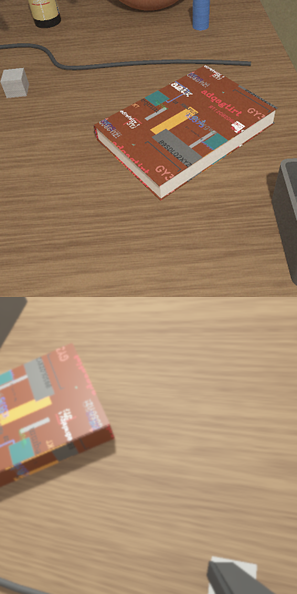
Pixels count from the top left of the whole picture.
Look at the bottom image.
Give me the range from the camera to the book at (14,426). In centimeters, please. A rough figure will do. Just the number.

36

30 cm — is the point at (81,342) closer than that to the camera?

No.

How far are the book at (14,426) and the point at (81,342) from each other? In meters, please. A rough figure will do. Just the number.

0.15

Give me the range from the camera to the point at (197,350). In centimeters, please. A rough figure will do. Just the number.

42

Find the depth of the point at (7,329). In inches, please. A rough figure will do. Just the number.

19

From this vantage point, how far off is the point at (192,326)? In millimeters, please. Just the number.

437

